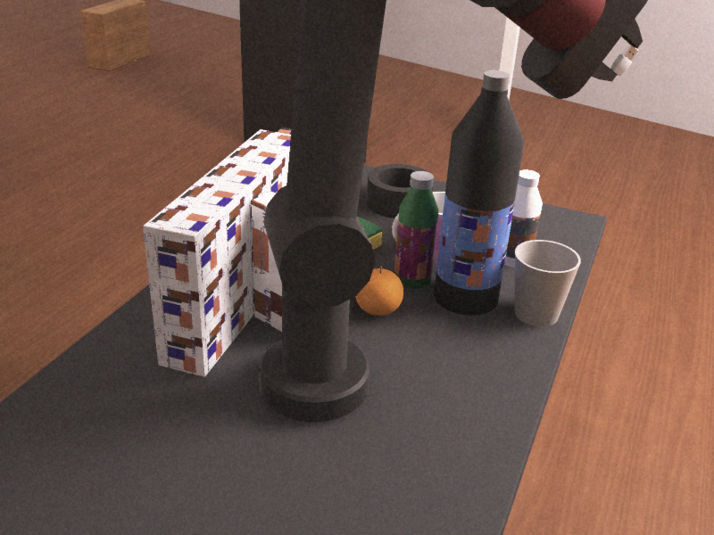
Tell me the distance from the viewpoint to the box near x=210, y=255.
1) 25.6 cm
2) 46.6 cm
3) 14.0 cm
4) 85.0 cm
4
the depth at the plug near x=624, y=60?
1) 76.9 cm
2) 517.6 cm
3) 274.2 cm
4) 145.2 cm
1
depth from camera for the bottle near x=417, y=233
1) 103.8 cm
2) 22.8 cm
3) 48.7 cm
1
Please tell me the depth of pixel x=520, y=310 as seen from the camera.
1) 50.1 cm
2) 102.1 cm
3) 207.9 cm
2
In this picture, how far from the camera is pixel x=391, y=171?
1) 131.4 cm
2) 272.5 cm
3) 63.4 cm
1
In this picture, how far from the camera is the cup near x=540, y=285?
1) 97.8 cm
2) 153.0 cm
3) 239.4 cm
1
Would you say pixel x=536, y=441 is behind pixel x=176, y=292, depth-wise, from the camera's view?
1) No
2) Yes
2
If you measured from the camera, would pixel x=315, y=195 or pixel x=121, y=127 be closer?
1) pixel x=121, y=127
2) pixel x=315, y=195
2
